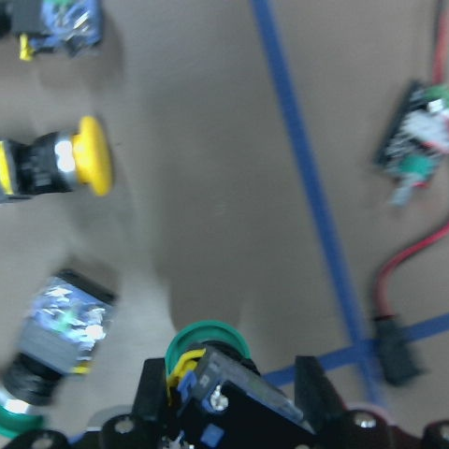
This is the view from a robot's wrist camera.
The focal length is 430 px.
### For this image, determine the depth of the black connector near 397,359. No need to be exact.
Somewhere near 23 cm.

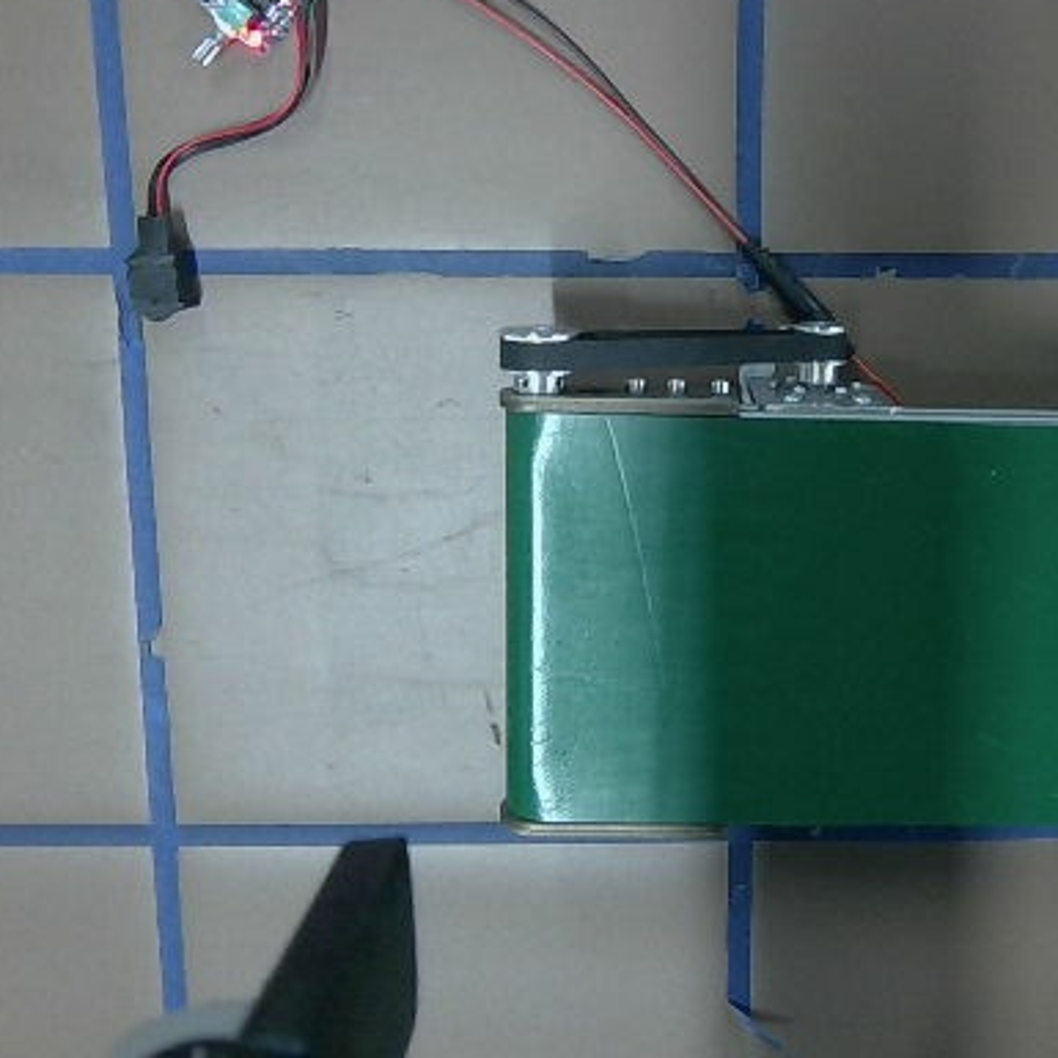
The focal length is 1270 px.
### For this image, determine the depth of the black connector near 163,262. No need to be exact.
Somewhere near 47 cm.

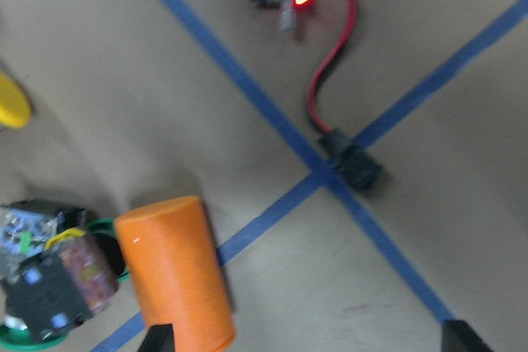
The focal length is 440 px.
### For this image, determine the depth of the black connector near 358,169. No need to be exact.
Somewhere near 24 cm.

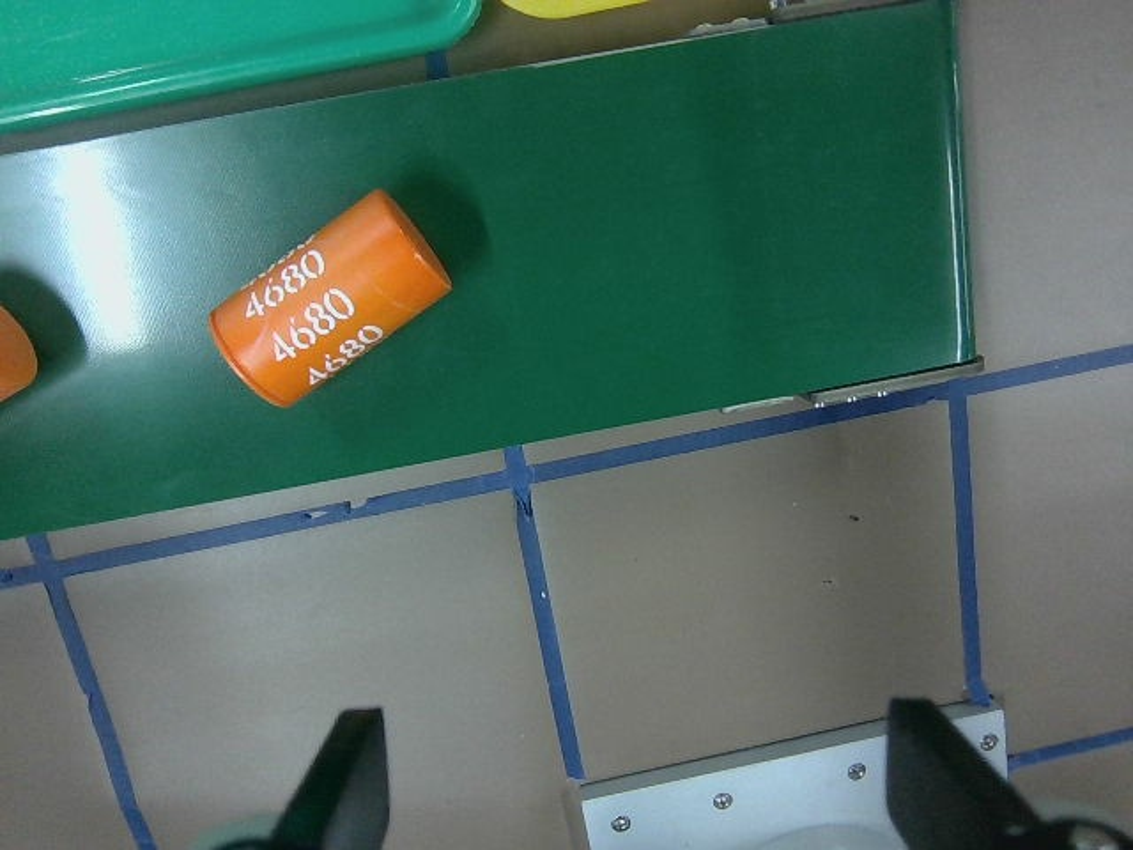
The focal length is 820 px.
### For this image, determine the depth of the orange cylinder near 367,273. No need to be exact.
Somewhere near 30 cm.

